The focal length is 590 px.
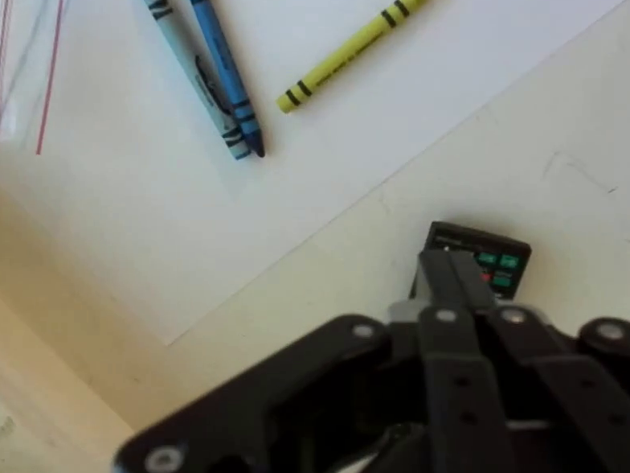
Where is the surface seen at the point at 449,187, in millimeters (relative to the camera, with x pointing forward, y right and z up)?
(268, 62, 23)

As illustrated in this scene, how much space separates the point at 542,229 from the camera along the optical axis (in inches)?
10.64

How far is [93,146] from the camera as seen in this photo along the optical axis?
0.280 metres

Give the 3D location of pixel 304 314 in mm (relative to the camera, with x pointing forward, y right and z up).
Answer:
(302, -5, -40)

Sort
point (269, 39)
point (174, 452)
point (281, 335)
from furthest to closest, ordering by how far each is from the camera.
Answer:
point (281, 335)
point (269, 39)
point (174, 452)

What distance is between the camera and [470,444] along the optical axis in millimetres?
81

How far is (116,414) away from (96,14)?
0.707 feet

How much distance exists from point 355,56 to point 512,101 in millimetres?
70

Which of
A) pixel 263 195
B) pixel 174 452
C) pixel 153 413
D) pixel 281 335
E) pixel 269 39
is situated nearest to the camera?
pixel 174 452

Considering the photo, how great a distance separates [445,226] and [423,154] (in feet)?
0.111

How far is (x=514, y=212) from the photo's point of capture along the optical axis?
26.9cm

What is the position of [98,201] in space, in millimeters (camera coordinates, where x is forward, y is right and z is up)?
(291, -106, 17)

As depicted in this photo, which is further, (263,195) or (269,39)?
(263,195)

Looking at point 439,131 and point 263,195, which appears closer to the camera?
point 439,131

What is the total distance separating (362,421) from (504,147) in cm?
17.2

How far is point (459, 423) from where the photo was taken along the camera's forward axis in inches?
3.40

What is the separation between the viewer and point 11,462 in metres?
0.277

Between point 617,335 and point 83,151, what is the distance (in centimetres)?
24.5

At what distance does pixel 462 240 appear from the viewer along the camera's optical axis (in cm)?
25.9

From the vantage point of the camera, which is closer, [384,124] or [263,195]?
[384,124]

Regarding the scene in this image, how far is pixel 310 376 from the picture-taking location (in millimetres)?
105

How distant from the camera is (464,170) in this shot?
0.865 feet

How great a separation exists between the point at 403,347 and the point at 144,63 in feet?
0.639
